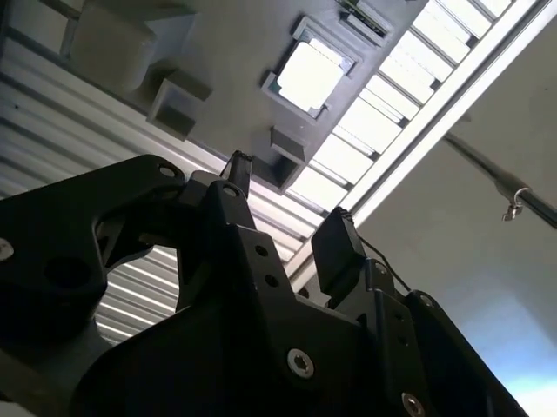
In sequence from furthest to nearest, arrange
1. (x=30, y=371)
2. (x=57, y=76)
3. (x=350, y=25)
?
(x=57, y=76) → (x=350, y=25) → (x=30, y=371)

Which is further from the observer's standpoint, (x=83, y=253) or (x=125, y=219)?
(x=125, y=219)

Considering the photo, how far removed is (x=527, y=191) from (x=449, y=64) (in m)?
0.256

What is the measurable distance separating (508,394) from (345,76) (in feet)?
0.825

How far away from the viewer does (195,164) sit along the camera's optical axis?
33.4 centimetres

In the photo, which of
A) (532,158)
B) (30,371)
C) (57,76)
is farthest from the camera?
(532,158)

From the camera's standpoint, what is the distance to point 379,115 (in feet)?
1.018

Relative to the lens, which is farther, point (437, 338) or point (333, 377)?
point (437, 338)

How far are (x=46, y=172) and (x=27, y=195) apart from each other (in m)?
0.316

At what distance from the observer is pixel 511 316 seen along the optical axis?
1.687 m

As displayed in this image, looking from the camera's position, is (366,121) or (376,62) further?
(366,121)

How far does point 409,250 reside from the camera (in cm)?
145.6

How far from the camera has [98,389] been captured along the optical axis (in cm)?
5.2

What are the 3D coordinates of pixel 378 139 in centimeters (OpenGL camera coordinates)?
(9.4, 6.4, -32.2)

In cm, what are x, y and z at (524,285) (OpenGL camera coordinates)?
(113.6, -35.7, -157.0)

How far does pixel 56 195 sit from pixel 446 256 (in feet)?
5.297

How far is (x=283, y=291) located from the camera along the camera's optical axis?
0.078 m

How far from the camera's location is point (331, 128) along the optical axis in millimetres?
310

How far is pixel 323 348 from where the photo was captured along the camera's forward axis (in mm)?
69

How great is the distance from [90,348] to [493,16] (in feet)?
1.120

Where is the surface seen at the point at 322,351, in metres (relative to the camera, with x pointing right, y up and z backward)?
(0.009, -0.029, -0.068)

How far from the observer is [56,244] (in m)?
0.066

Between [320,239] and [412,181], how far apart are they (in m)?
1.238
